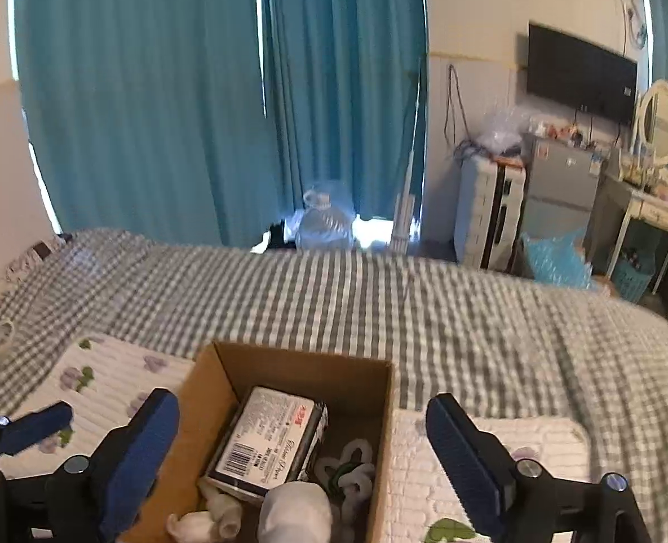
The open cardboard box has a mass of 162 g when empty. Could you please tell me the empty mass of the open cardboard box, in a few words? 162 g when empty
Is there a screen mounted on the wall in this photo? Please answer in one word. Yes
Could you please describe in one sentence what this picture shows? A gripper's two jaws are in front of an open cardboard box holding a few items on a bed, with curtains, a small fridge and a wall-mounted screen in the background.
Judge whether the grey checked cover seen at (x=473, y=326) lies more than 29 centimetres away from the camera. True or false? true
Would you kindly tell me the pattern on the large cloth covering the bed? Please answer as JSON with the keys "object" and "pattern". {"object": "bed cover", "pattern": "checked"}
